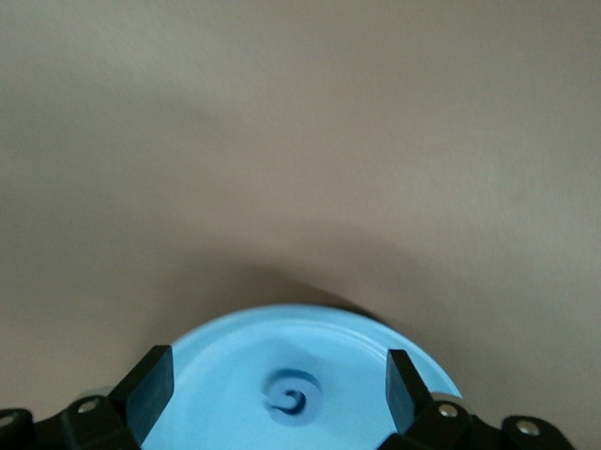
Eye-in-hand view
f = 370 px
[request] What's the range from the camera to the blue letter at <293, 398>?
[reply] approximately 204 millimetres
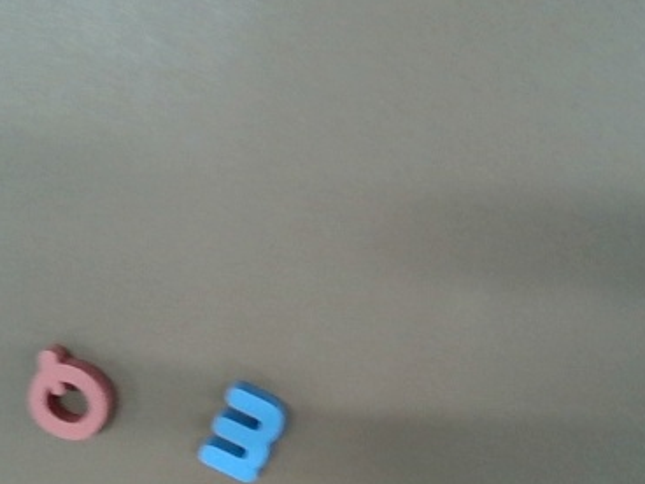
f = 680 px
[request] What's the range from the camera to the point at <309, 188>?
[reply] approximately 245 millimetres
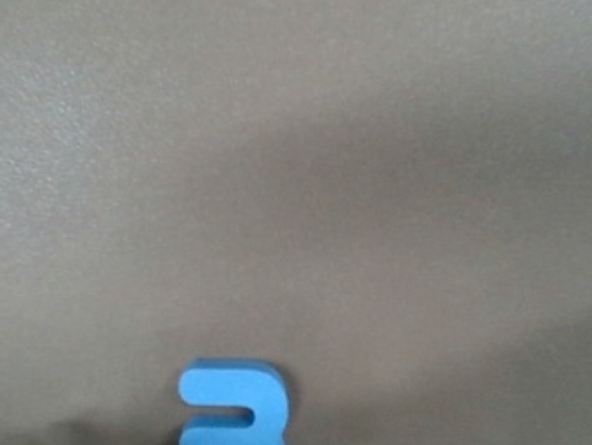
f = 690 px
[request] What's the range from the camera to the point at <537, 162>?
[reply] approximately 154 millimetres
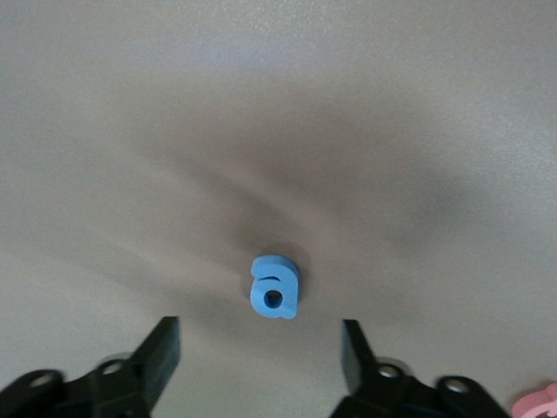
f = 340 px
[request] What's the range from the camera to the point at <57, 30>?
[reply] approximately 133 millimetres
